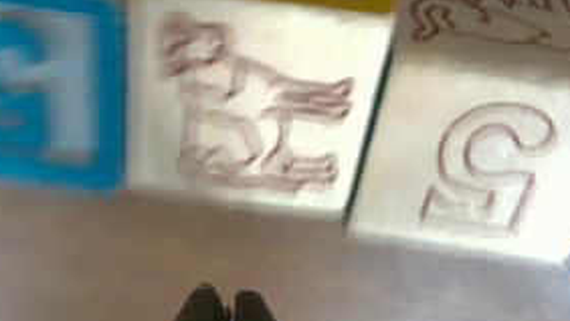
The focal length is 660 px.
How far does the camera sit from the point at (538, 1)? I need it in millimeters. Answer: Depth: 90 mm.
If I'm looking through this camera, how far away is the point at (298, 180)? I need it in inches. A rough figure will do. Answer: Depth: 3 in.
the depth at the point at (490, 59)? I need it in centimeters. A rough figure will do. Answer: About 7 cm.
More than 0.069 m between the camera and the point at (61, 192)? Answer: Yes
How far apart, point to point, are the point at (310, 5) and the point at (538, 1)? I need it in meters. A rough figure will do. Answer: About 0.04 m.
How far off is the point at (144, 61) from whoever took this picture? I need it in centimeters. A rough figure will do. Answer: Roughly 7 cm from the viewpoint.
